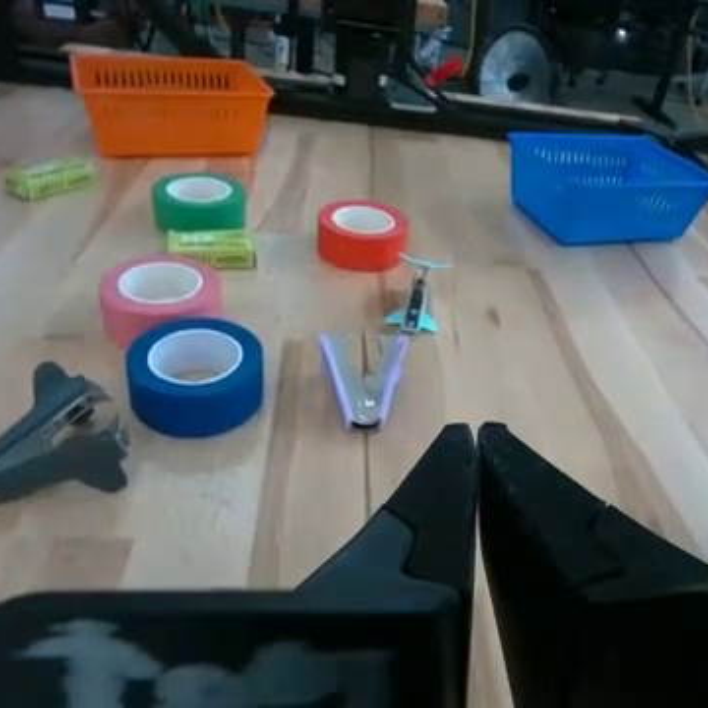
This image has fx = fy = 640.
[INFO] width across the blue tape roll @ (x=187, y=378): 56 millimeters
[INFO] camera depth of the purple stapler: 308 millimeters
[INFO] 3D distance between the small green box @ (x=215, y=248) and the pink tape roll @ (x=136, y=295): 74 millimeters
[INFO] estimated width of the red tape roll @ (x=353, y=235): 60 millimeters
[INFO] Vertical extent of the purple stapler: 22 millimeters
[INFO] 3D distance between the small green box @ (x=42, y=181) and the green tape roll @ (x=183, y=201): 114 millimeters
